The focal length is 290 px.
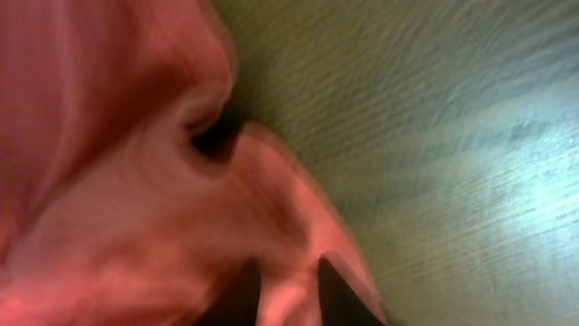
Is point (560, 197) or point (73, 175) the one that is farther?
point (73, 175)

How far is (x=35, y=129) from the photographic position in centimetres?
11.3

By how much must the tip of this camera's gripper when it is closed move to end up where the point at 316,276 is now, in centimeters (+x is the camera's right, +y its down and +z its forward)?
(1.1, 0.9, 1.7)

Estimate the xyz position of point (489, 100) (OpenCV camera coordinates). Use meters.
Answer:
(0.058, -0.018, 0.083)

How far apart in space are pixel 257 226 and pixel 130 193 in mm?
48

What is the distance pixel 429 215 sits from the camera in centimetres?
9.7

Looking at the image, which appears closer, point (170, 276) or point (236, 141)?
point (236, 141)

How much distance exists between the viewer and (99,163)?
106 mm

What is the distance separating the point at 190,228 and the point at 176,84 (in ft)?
0.18

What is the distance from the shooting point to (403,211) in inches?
3.87

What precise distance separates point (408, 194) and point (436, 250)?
0.02 metres

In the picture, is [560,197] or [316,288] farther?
[316,288]

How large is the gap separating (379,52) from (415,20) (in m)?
0.01

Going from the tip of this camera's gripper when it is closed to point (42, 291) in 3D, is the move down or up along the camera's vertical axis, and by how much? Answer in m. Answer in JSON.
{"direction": "down", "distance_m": 0.027}

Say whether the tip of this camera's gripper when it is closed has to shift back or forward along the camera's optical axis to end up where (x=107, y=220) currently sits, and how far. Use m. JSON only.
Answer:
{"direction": "forward", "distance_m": 0.019}

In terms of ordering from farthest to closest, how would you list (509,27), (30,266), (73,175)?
(30,266) > (73,175) > (509,27)

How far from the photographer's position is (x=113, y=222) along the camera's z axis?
0.376ft

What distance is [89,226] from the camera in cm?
11.7

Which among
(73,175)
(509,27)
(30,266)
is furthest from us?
(30,266)

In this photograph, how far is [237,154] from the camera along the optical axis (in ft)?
0.32

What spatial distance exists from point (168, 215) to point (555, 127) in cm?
12.8

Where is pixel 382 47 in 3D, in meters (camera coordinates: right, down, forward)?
(0.027, -0.033, 0.083)

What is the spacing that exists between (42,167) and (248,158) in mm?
87

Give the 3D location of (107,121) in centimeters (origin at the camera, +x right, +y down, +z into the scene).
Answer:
(-6.3, -1.4, 10.3)

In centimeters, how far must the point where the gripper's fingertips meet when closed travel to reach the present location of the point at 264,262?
1.9

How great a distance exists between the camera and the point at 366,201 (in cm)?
9.9

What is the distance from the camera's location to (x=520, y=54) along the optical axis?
78 millimetres
